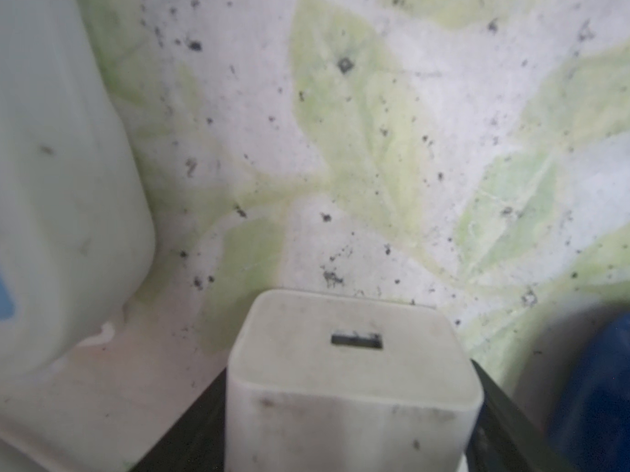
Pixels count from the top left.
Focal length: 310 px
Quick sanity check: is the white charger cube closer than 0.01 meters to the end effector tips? no
